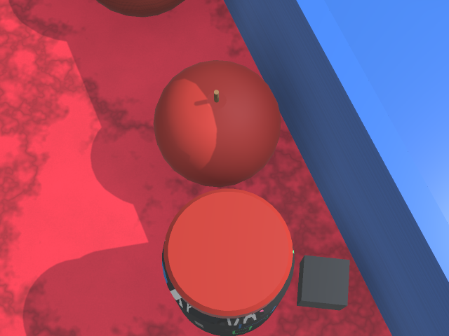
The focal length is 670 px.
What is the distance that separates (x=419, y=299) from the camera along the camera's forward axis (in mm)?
301

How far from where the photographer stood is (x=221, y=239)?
0.289 m

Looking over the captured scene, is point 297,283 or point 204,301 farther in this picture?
point 297,283

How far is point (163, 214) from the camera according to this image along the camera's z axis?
392 mm

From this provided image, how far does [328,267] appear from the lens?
35.7cm

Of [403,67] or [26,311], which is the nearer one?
[26,311]

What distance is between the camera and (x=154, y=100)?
414 mm

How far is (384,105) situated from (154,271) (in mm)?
172

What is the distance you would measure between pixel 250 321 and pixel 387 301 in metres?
0.091

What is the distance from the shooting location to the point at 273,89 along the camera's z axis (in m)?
0.403

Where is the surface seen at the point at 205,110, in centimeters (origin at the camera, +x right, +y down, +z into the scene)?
(-1.0, -2.9, 34.2)

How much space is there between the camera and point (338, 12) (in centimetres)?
43.0

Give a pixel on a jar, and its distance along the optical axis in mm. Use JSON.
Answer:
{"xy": [228, 261], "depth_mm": 286}

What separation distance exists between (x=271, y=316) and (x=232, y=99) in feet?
0.408

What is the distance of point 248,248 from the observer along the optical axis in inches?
11.35

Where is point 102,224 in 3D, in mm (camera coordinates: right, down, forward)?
(-72, 33, 390)

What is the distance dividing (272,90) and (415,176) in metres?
0.152

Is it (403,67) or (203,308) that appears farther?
(403,67)
